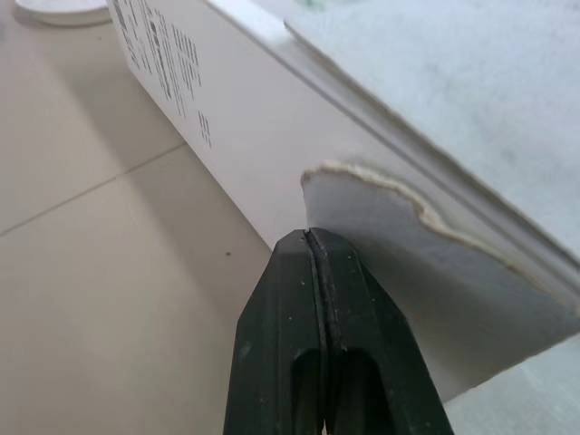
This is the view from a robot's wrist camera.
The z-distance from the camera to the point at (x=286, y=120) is 0.089 m.
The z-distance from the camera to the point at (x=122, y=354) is 0.119 m.
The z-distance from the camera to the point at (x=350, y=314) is 0.063 m.
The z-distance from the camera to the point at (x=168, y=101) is 0.173 m.
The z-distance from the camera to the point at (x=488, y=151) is 0.062 m.
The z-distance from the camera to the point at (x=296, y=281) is 0.070 m.
